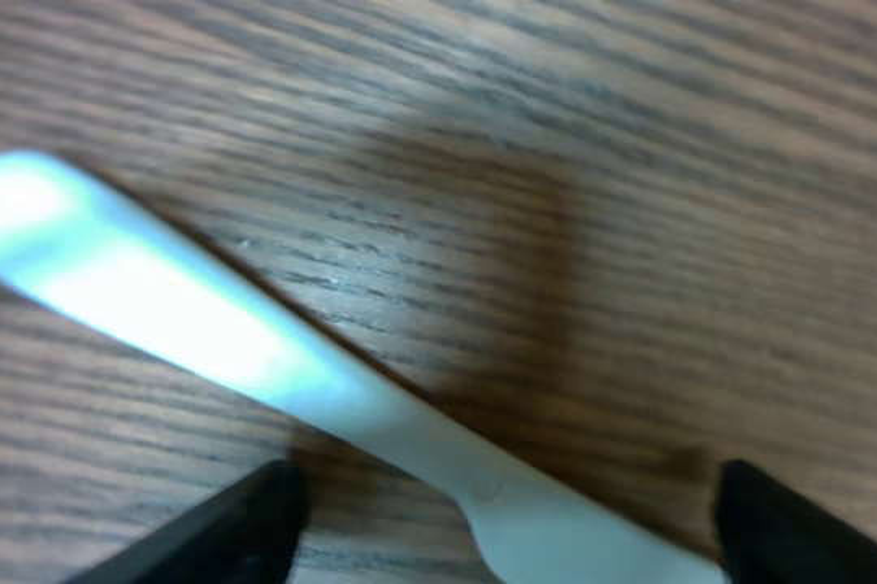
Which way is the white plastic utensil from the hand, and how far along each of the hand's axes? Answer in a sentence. The fingertips need to go 71 mm to the left, 41 mm up and 11 mm forward.
